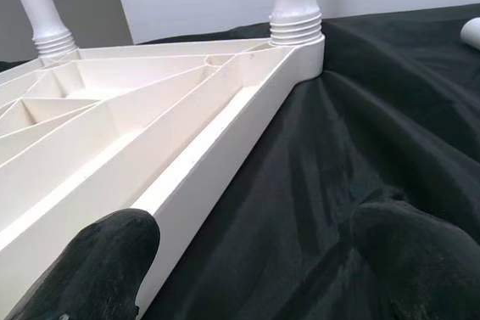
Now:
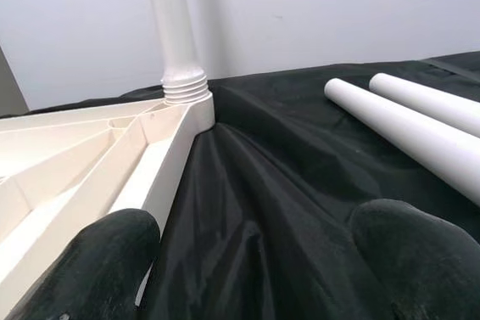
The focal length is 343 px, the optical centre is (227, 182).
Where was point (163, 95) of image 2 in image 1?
[269, 34]
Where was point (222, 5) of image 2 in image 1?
out of view
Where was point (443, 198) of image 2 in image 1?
out of view
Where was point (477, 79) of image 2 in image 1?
out of view
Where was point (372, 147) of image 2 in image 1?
out of view
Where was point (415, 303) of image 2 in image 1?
on the gripper
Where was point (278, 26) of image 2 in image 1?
out of view
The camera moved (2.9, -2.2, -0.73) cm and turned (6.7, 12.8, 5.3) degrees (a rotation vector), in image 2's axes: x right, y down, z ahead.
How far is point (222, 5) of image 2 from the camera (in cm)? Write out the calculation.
Same point in image 1: out of view, so can't triangulate
Depth ≈ 48.6 cm
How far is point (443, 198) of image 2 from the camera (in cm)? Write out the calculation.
Same point in image 1: out of view, so can't triangulate
Depth ≈ 21.6 cm
